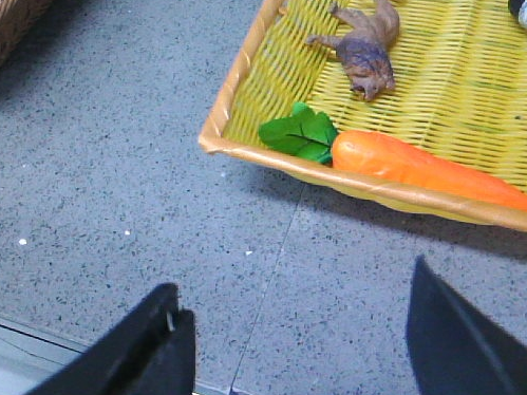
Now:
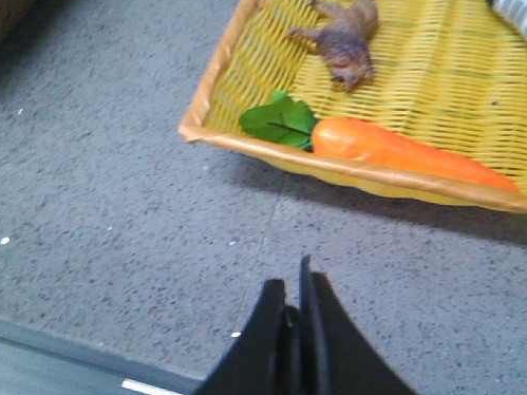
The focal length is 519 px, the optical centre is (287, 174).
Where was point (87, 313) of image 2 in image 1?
[103, 318]
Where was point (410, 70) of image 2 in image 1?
[431, 80]
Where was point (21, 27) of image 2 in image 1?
[40, 26]
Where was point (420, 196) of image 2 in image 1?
[442, 214]
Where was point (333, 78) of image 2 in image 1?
[353, 87]
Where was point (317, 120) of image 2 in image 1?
[337, 132]
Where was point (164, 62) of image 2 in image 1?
[182, 65]
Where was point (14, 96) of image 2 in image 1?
[32, 96]
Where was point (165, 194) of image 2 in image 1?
[182, 200]
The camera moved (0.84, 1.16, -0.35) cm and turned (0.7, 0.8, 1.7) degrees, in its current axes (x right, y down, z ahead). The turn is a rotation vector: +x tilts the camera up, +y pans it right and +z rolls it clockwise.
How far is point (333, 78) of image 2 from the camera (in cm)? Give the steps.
Match in image 1: (353, 87)
Lens distortion: small
Corrected for the turn = (353, 87) rotated by (-0.7, -0.8, -1.7) degrees = (343, 92)
Parallax in y = 92 - 78 = 14 px
Pixels from centre = 92 - 174 = -82 px
Depth = (focal length * move down - pixels from centre * move ahead) / parallax = (519 * 1.16 - (-82) * (-0.35)) / 14 = (602.04 - 28.7) / 14 = 573.34 / 14 = 41.0 cm
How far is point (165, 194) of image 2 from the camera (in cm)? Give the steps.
Match in image 1: (182, 200)
Lens distortion: small
Corrected for the turn = (182, 200) rotated by (-0.7, -0.8, -1.7) degrees = (175, 210)
Parallax in y = 210 - 194 = 16 px
Pixels from centre = 210 - 174 = 36 px
Depth = (focal length * move down - pixels from centre * move ahead) / parallax = (519 * 1.16 - 36 * (-0.35)) / 16 = (602.04 - (-12.6)) / 16 = 614.64 / 16 = 38.4 cm
